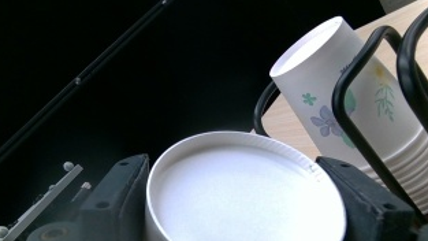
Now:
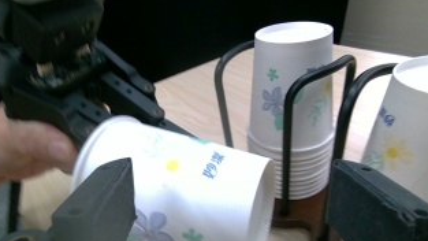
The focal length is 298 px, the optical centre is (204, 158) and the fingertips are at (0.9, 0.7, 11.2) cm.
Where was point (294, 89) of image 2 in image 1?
[337, 100]
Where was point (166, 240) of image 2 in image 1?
out of view
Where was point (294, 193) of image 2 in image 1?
[424, 205]
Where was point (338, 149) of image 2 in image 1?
out of view
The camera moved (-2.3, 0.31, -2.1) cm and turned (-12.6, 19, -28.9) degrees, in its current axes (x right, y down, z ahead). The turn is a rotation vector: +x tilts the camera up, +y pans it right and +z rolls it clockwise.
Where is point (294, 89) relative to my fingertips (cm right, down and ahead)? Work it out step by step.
In image 1: (337, 100)
Lens distortion: small
Without the rotation = (337, 100) rotated by (12.6, -19, 28.9) degrees = (263, 86)
Shift in x = 263 − 294 = -31 px
Pixels from centre = 263 − 204 = 59 px
Depth = (focal length × move right − pixels from centre × move ahead) ÷ shift = (298 × (-2.3) − 59 × (-2.1)) ÷ (-31) = (-685.4 − (-123.9)) ÷ (-31) = -561.5 ÷ (-31) = 18.1 cm
Right of the camera = (x − centre x) × depth ÷ focal length = (294 − 204) × 18.1 ÷ 298 = 5.5 cm
Down from the camera = (y − centre y) × depth ÷ focal length = (89 − 158) × 18.1 ÷ 298 = -4.2 cm
Offset = (right, down, depth) − fingertips = (5.5, -4.2, 18.1) − (0.9, 0.7, 11.2) = (4.6, -4.9, 6.9) cm
Between the fingers? no
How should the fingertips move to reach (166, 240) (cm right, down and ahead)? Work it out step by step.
In image 1: out of view, so can't triangulate
Estimated depth ≈ 12.3 cm
Right of the camera = (x − centre x) × depth ÷ focal length = (166 − 204) × 12.3 ÷ 298 = -1.6 cm
Down from the camera = (y − centre y) × depth ÷ focal length = (240 − 158) × 12.3 ÷ 298 = 3.4 cm
Offset = (right, down, depth) − fingertips = (-1.6, 3.4, 12.3) − (0.9, 0.7, 11.2) = (-2.5, 2.7, 1.1) cm
Between the fingers? no
